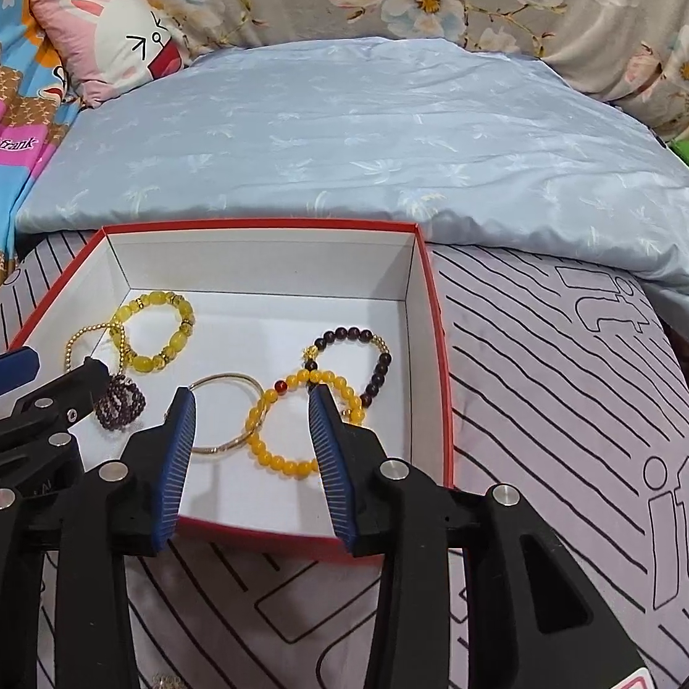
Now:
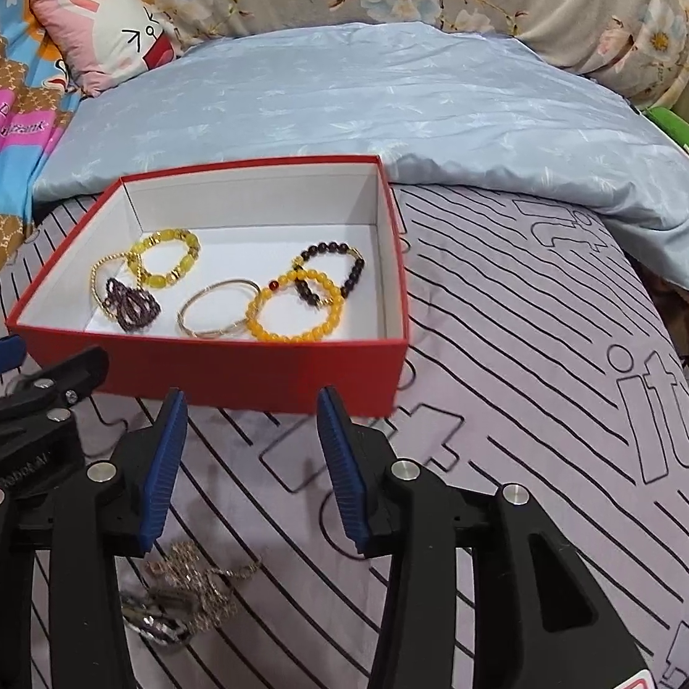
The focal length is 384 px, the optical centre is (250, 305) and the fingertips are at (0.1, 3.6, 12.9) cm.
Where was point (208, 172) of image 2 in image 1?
[207, 230]
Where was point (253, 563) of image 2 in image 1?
out of view
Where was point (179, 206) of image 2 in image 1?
[172, 263]
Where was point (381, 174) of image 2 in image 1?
[418, 244]
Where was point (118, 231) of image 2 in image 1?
[101, 290]
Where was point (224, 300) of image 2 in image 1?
[220, 397]
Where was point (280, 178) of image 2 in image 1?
[295, 242]
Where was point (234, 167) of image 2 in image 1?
[240, 226]
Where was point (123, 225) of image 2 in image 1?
[107, 284]
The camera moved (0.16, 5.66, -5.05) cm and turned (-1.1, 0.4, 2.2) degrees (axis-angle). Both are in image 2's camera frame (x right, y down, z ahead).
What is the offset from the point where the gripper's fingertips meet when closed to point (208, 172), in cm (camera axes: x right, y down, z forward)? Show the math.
In image 1: (207, 230)
Lens distortion: too large to triangulate
Estimated depth ≈ 30.8 cm
Right of the camera ≈ -3.6 cm
Down from the camera ≈ -11.1 cm
Offset = (right, down, depth) − fingertips = (-3.6, -11.1, 30.8) − (0.1, 3.6, 12.9) = (-3.7, -14.7, 17.9) cm
Between the fingers? no
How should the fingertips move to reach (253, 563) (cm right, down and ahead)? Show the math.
In image 1: out of view, so can't triangulate
Estimated depth ≈ 15.4 cm
Right of the camera ≈ 0.1 cm
Down from the camera ≈ 12.4 cm
Offset = (right, down, depth) − fingertips = (0.1, 12.4, 15.4) − (0.1, 3.6, 12.9) = (0.0, 8.8, 2.5) cm
Between the fingers? no
